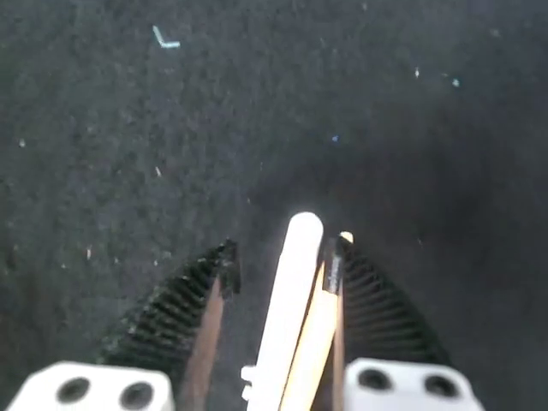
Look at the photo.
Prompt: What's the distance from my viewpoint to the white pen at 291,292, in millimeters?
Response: 131 millimeters

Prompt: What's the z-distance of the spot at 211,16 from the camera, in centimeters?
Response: 10.3 centimeters

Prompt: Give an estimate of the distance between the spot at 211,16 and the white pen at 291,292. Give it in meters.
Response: 0.087 meters

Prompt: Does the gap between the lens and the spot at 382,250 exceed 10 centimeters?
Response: yes

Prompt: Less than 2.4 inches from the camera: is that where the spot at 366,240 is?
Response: no

